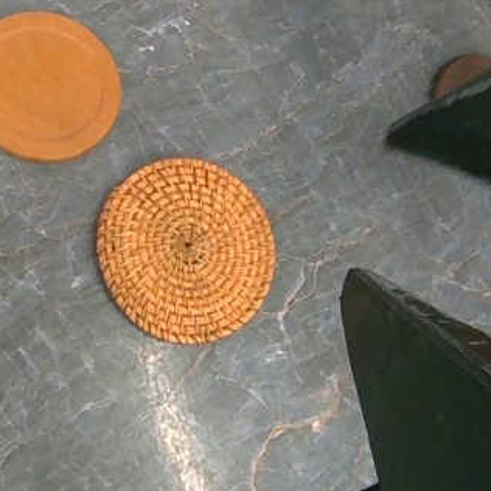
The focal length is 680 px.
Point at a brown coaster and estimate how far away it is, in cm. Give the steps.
Pixel: (185, 235)
Edges: (144, 167), (228, 334)
Size in pixels = √((228 - 144)² + (334 - 167)²) = 187 px
Actual size ≈ 10.6 cm
Distance from the camera = focal length · actual size / size in pixels = 680 · 10.6 / 187 = 38.5 cm
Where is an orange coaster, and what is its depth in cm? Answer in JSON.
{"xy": [42, 90], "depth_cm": 38.0}
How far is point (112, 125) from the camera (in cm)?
38.9
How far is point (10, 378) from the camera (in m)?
0.344
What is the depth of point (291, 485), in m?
0.375
